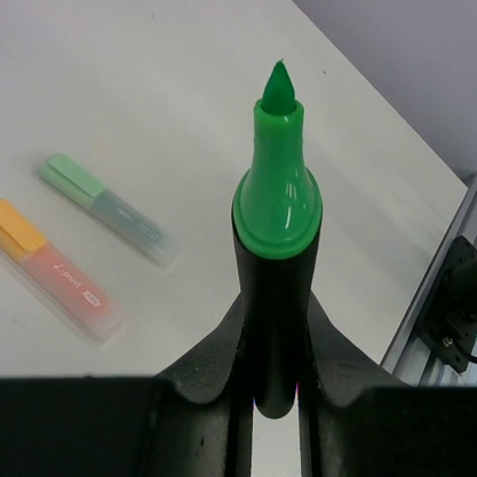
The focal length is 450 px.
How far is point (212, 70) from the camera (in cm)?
49.8
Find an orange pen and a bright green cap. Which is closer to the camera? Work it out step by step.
Orange pen: pixel (13, 232), depth: about 28.0 cm
Bright green cap: pixel (58, 172), depth: about 31.9 cm
Depths: 28.0 < 31.9
Answer: orange pen
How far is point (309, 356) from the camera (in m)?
0.093
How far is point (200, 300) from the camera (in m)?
0.348
